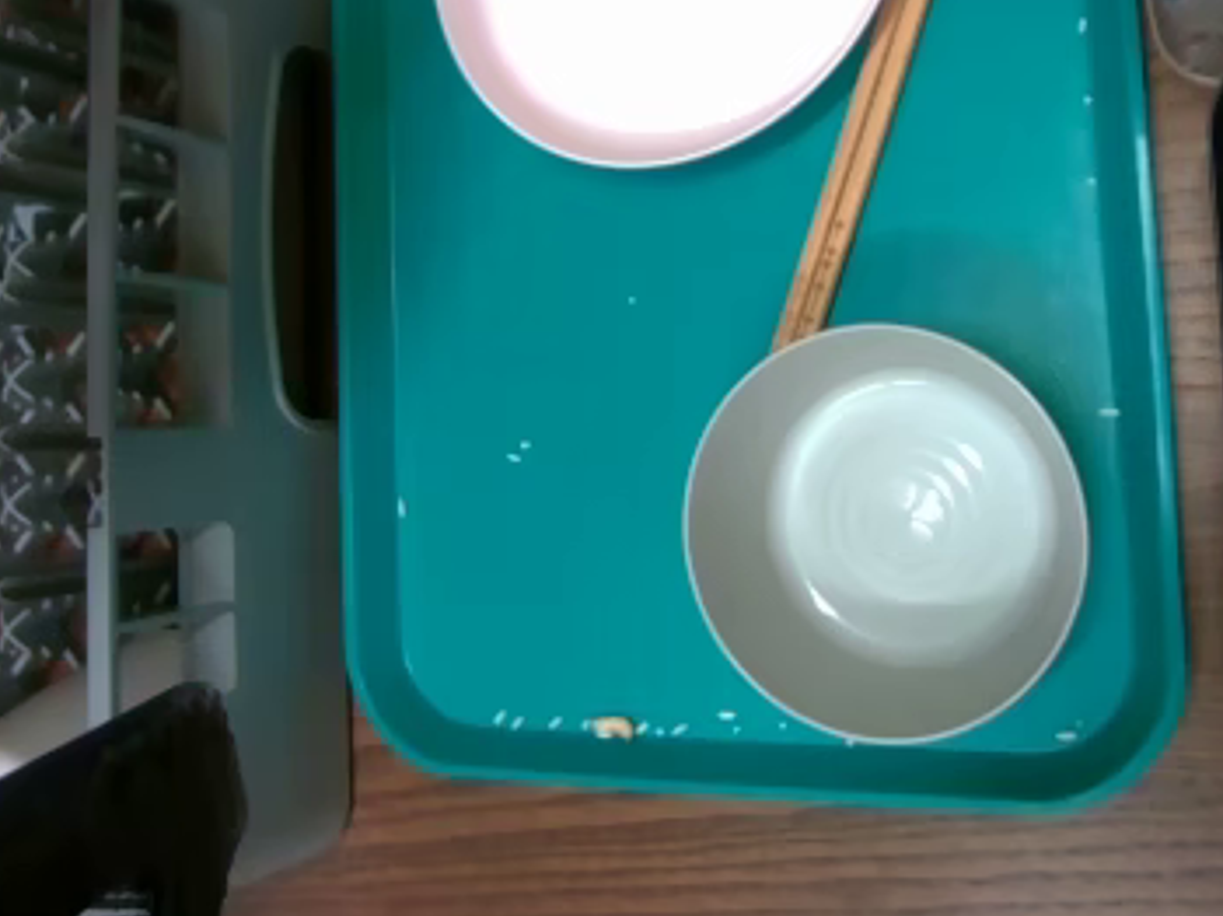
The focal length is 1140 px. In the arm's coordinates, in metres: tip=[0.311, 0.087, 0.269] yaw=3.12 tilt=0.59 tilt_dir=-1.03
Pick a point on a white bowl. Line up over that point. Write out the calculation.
White bowl: at (882, 491)
Where the gripper would land: (1065, 504)
Error right in the picture ≈ -0.060 m
Error up in the picture ≈ 0.001 m
Picture right, in the arm's axes = (cos(yaw), sin(yaw)) = (cos(3.12), sin(3.12)) = (-1.000, 0.022)
Picture up, in the arm's axes = (-sin(yaw), cos(yaw)) = (-0.022, -1.000)
Move = error right × picture right + error up × picture up = -0.060 × (-1.000, 0.022) + 0.001 × (-0.022, -1.000) = (0.060, -0.002) m
Target = tip + move = (0.311, 0.087) + (0.060, -0.002) = (0.371, 0.085) m
Length of the move = √(0.060² + (-0.002)²) = 0.060 m
Lined up before moving (within 0.02 m)? 0.060 ≥ 0.02, so no
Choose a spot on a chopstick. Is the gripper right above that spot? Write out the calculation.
Chopstick: at (906, 5)
Where the gripper would land: (1065, 504)
Error right in the picture ≈ -0.053 m
Error up in the picture ≈ 0.162 m
Picture right, in the arm's axes = (cos(yaw), sin(yaw)) = (cos(3.12), sin(3.12)) = (-1.000, 0.022)
Picture up, in the arm's axes = (-sin(yaw), cos(yaw)) = (-0.022, -1.000)
Move = error right × picture right + error up × picture up = -0.053 × (-1.000, 0.022) + 0.162 × (-0.022, -1.000) = (0.049, -0.163) m
Target = tip + move = (0.311, 0.087) + (0.049, -0.163) = (0.360, -0.076) m
Length of the move = √(0.049² + (-0.163)²) = 0.170 m
Lined up (within 0.02 m)? 0.170 ≥ 0.02, so no
